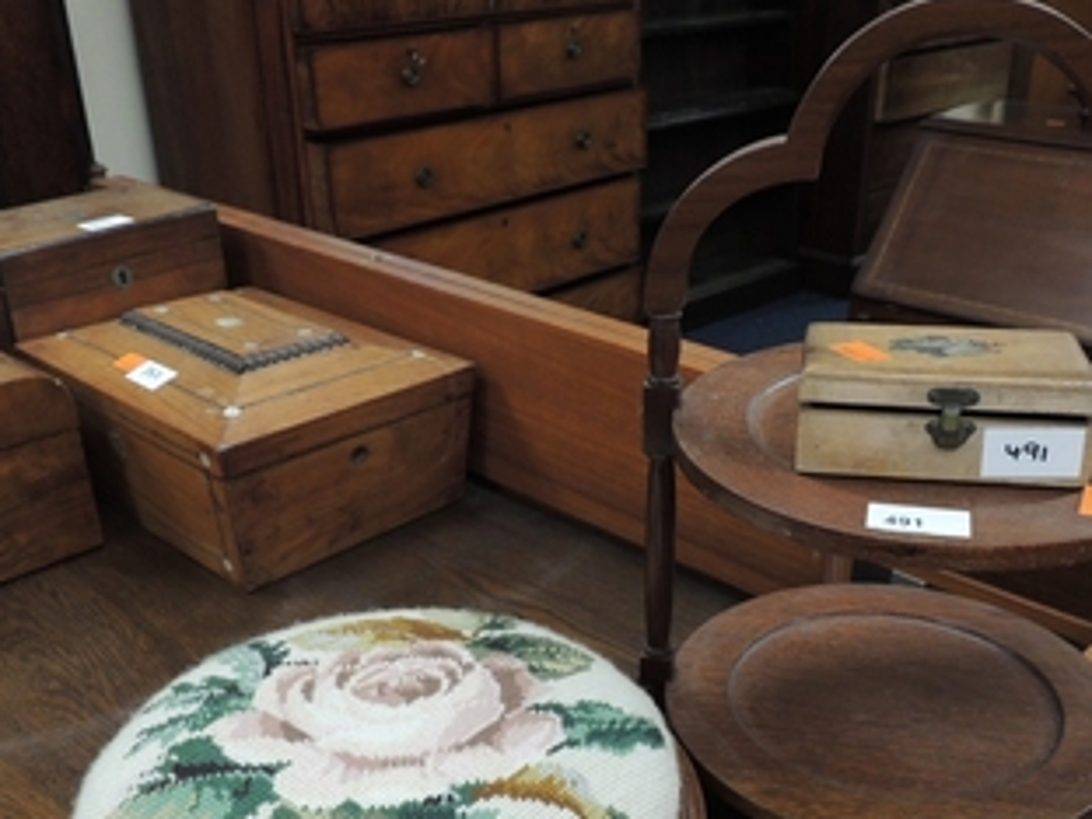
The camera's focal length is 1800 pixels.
### Looking at this photo, is the rectangular wooden box near (264, 428) farther from the camera than the wooden tray near (1006, 516)?
[a] No [b] Yes
[b]

### I need the actual distance from the wooden tray near (1006, 516) to the rectangular wooden box near (264, 428), not the on-screen one.
[a] 11.1 centimeters [b] 18.8 centimeters [c] 31.8 centimeters [d] 53.8 centimeters
[d]

### Say the depth of point (131, 390).
[a] 62.3 centimeters [b] 31.6 centimeters [c] 16.0 centimeters [d] 122.9 centimeters
[d]

### quick q: point (596, 358) under 200 centimeters from the cam?
[a] Yes [b] No
[a]

### Quick one: depth of point (327, 579)?
[a] 121.9 centimeters [b] 235.2 centimeters [c] 453.6 centimeters [d] 875.0 centimeters
[a]

### what is distance of point (988, 775) to the camera
[a] 91.0 centimeters [b] 56.2 centimeters [c] 34.6 centimeters
[a]

